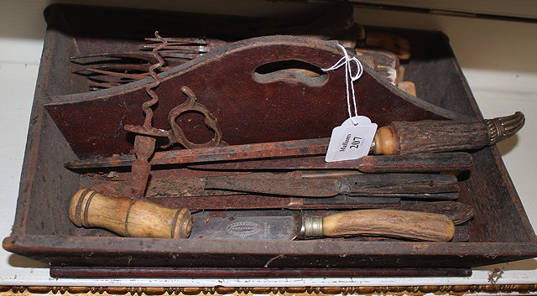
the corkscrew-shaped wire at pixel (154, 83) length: 3 in
